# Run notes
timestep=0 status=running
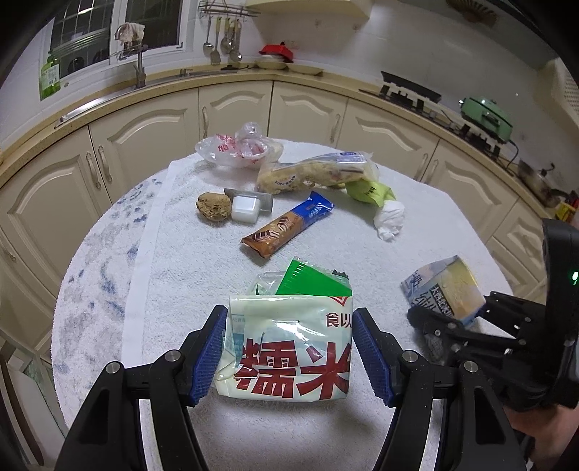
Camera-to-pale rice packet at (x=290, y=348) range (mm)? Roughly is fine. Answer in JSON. {"value_mm": 104}
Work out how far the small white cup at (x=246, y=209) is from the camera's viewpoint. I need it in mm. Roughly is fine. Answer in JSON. {"value_mm": 232}
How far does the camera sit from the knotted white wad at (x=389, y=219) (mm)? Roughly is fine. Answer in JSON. {"value_mm": 259}
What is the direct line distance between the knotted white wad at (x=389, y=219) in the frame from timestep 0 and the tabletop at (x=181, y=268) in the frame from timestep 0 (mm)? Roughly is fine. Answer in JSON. {"value_mm": 233}
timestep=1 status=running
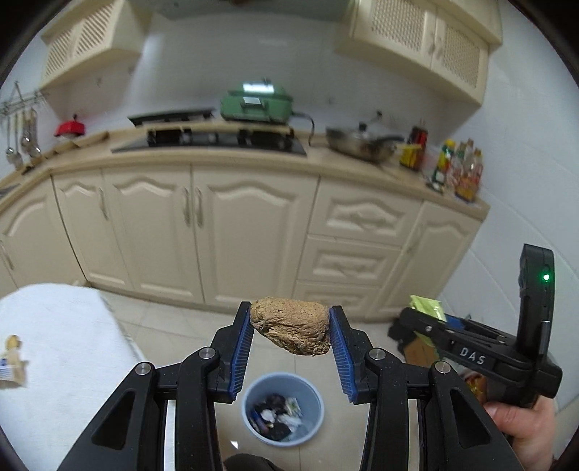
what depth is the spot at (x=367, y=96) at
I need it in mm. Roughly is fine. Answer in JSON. {"value_mm": 948}
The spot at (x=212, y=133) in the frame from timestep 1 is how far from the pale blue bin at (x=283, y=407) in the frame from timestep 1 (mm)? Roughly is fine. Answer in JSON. {"value_mm": 1001}
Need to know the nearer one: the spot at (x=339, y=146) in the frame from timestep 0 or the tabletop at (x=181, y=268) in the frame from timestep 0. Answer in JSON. {"value": "tabletop at (x=181, y=268) in the frame from timestep 0"}
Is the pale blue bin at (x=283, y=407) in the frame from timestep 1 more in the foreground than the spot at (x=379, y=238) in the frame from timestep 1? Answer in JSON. {"value": true}
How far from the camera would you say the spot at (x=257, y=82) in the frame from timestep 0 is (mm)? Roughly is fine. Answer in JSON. {"value_mm": 805}
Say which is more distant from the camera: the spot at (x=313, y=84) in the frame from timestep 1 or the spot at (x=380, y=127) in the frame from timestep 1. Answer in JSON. {"value": "spot at (x=380, y=127) in the frame from timestep 1"}
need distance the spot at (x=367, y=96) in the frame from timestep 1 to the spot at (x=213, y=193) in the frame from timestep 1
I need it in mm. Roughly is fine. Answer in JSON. {"value_mm": 919}
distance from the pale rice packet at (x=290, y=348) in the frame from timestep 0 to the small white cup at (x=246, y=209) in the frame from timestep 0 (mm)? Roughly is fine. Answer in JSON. {"value_mm": 164}
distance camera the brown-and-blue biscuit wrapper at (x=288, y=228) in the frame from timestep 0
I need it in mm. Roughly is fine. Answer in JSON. {"value_mm": 225}
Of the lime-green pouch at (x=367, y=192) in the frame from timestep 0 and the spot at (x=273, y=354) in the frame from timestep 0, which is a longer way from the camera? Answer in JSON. {"value": "lime-green pouch at (x=367, y=192) in the frame from timestep 0"}
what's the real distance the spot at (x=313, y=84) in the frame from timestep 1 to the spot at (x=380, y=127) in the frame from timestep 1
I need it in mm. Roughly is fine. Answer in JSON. {"value_mm": 423}
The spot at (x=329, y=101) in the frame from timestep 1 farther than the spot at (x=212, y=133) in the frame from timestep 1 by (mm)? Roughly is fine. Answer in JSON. {"value_mm": 253}
